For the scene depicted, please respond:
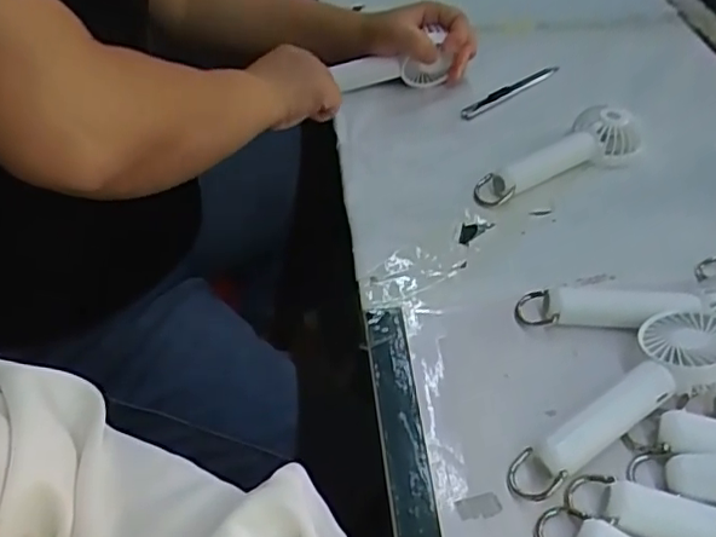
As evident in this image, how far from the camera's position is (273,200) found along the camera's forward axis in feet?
2.648

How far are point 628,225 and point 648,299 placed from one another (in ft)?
0.290

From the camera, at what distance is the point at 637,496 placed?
352 millimetres

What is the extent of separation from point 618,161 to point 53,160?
0.430 meters

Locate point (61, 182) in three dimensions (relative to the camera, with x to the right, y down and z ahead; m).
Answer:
(-0.176, -0.051, 0.405)

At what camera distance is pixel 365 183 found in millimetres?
549

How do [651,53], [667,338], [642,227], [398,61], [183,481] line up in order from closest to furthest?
[183,481] → [667,338] → [642,227] → [398,61] → [651,53]

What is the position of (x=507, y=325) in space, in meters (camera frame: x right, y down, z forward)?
(0.100, 0.039, 0.457)

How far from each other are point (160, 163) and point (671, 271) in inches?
14.16

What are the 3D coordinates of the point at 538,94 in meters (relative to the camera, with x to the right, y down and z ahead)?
(0.175, -0.168, 0.659)

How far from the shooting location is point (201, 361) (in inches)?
26.07

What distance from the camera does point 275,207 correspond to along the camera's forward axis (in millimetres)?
823

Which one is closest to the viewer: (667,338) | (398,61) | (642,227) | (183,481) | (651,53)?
(183,481)

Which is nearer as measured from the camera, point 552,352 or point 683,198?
point 552,352

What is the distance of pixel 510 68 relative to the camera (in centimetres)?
66.9

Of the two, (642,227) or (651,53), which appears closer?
(642,227)

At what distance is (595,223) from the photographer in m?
0.518

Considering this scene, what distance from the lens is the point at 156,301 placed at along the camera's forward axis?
676 mm

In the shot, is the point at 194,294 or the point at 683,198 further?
the point at 194,294

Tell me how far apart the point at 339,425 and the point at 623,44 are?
1.905 feet

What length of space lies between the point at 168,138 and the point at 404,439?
8.53 inches

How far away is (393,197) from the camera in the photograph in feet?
1.742

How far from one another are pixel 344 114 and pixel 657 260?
0.293 meters
